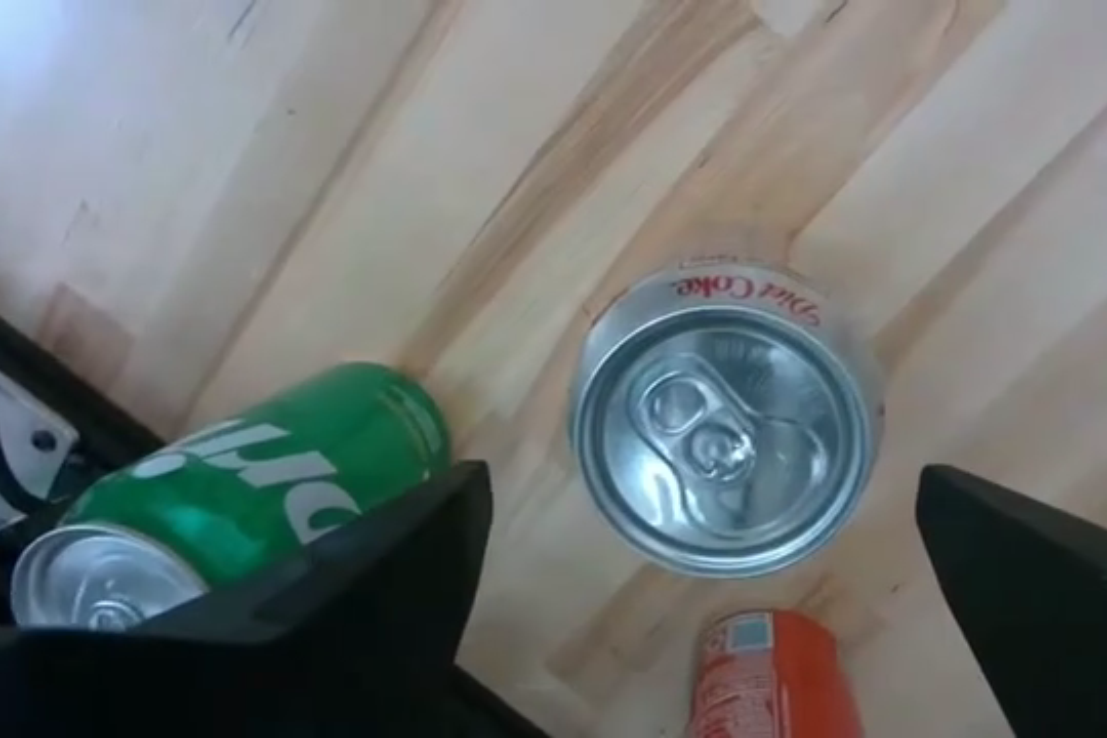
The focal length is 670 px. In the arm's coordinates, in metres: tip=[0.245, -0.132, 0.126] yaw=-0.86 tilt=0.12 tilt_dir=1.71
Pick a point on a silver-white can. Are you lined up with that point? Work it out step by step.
Silver-white can: at (728, 411)
Spot straight below the gripper: (708, 458)
Gap right in the picture: about 0.004 m
Gap up in the picture: about 0.009 m
Picture right, in the arm's axes = (cos(yaw), sin(yaw)) = (cos(-0.86), sin(-0.86)) = (0.652, -0.758)
Picture up, in the arm's axes = (-sin(yaw), cos(yaw)) = (0.758, 0.652)
Move = gap right * picture right + gap up * picture up = 0.004 * (0.652, -0.758) + 0.009 * (0.758, 0.652) = (0.009, 0.003) m
Goal = tip + move = (0.245, -0.132) + (0.009, 0.003) = (0.254, -0.129) m
Distance to move = sqrt(0.009^2 + 0.003^2) = 0.009 m
Lined up (within 0.02 m)? 0.009 < 0.02, so yes
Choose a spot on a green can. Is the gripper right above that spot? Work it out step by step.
Green can: at (255, 484)
Spot straight below the gripper: (708, 458)
Gap right in the picture: about -0.117 m
Gap up in the picture: about -0.025 m
Picture right, in the arm's axes = (cos(yaw), sin(yaw)) = (cos(-0.86), sin(-0.86)) = (0.652, -0.758)
Picture up, in the arm's axes = (-sin(yaw), cos(yaw)) = (0.758, 0.652)
Move = gap right * picture right + gap up * picture up = -0.117 * (0.652, -0.758) + (-0.025) * (0.758, 0.652) = (-0.095, 0.072) m
Goal = tip + move = (0.245, -0.132) + (-0.095, 0.072) = (0.150, -0.060) m
Distance to move = sqrt((-0.095)^2 + 0.072^2) = 0.119 m
Lined up (within 0.02 m)? 0.119 >= 0.02, so no
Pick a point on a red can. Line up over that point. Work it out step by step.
Red can: at (769, 677)
Spot straight below the gripper: (708, 458)
Gap right in the picture: about 0.023 m
Gap up in the picture: about -0.119 m
Picture right, in the arm's axes = (cos(yaw), sin(yaw)) = (cos(-0.86), sin(-0.86)) = (0.652, -0.758)
Picture up, in the arm's axes = (-sin(yaw), cos(yaw)) = (0.758, 0.652)
Move = gap right * picture right + gap up * picture up = 0.023 * (0.652, -0.758) + (-0.119) * (0.758, 0.652) = (-0.075, -0.095) m
Goal = tip + move = (0.245, -0.132) + (-0.075, -0.095) = (0.170, -0.227) m
Distance to move = sqrt((-0.075)^2 + (-0.095)^2) = 0.121 m
Already lined up (within 0.02 m)? 0.121 >= 0.02, so no
